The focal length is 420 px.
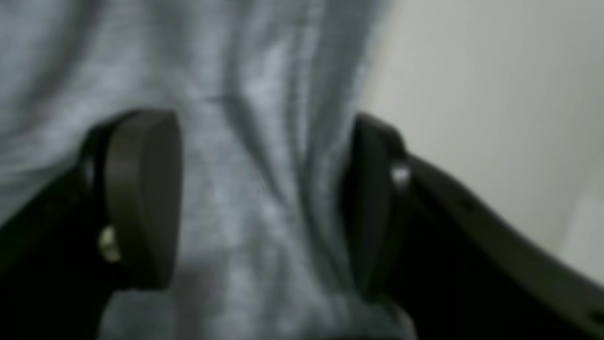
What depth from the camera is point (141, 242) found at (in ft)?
0.27

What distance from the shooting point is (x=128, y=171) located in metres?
0.08

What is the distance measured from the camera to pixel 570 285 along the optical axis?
6.2 cm

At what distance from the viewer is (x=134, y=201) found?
80 mm

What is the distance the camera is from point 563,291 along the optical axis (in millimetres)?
61

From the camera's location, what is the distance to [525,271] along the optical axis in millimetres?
65
